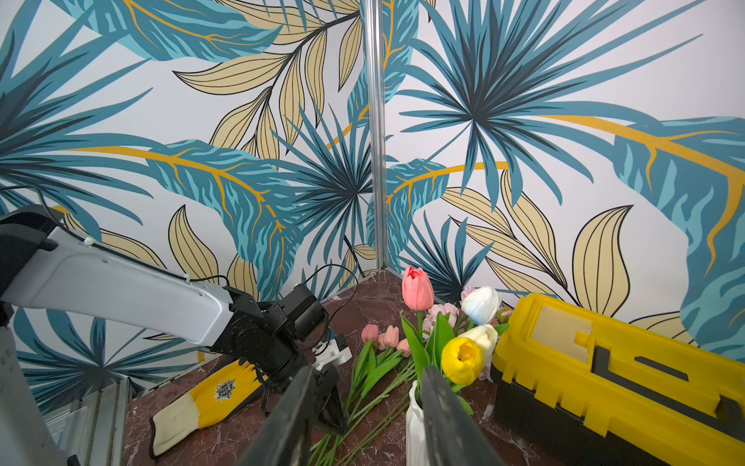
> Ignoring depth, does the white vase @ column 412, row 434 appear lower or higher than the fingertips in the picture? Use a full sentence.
The white vase @ column 412, row 434 is lower in the picture.
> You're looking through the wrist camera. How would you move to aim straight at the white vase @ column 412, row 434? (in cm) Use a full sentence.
To aim the arm at the white vase @ column 412, row 434, jog it 5.8 cm to the right and 27.9 cm down.
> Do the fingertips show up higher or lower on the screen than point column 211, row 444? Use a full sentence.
In the 2D image, the fingertips appear higher than point column 211, row 444.
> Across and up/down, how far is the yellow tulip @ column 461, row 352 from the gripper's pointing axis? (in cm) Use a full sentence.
To line the gripper up with the yellow tulip @ column 461, row 352 in its own frame, it should move 8.0 cm to the right and 10.0 cm down.
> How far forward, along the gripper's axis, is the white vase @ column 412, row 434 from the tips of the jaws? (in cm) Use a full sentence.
In the gripper's forward direction, the gap from the tips to the white vase @ column 412, row 434 measures 12.8 cm.
